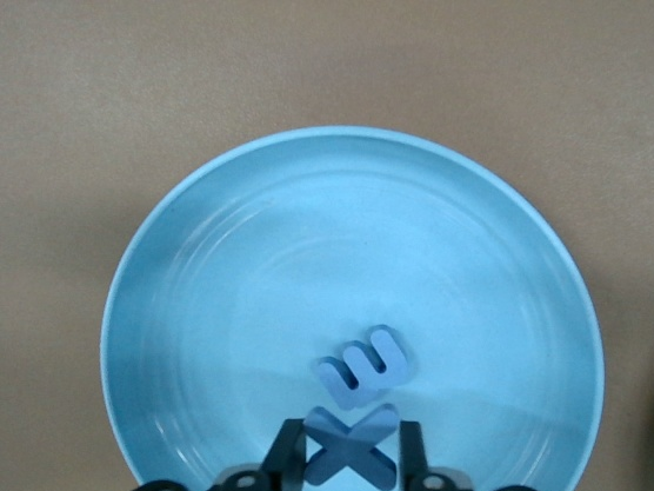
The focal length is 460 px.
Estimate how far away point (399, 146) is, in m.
0.158
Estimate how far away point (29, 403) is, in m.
0.220
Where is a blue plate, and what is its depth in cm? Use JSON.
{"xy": [314, 236], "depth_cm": 18.5}
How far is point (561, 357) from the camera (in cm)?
17.5
